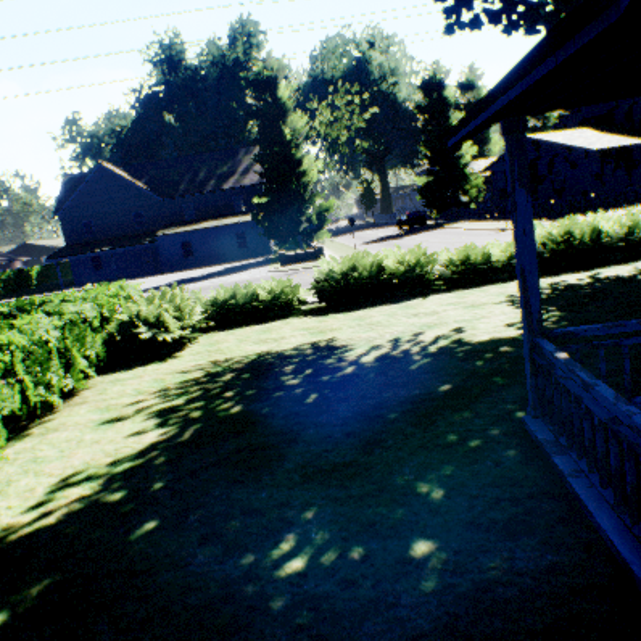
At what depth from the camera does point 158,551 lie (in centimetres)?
504

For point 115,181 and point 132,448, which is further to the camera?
point 115,181

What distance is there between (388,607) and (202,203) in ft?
165

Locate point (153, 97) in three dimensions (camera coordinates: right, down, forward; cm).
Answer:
(-2237, -2993, 6754)

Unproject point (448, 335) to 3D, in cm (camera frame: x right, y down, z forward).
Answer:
(270, 31, 1096)

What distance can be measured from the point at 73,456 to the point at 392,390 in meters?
4.96

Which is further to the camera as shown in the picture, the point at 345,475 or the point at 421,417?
the point at 421,417

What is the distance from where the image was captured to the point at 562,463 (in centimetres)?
512

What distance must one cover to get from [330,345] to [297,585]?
759cm

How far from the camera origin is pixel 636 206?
33.8m

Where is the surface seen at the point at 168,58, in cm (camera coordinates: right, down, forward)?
(-1813, -3115, 5979)

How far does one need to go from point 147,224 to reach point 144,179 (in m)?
5.38

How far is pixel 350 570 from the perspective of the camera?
14.3ft

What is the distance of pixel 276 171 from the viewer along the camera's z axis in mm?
40543

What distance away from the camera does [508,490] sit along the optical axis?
5.15m

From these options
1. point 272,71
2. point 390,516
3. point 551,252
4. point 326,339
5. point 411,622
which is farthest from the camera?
point 272,71

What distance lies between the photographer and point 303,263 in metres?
32.4

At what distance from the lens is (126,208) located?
50.3 metres

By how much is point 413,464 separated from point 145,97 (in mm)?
73343

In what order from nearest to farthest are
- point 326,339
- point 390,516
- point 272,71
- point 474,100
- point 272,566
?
point 272,566 → point 390,516 → point 326,339 → point 272,71 → point 474,100

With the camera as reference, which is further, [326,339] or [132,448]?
[326,339]

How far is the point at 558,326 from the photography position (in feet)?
34.1

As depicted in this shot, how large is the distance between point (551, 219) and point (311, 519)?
3389 cm
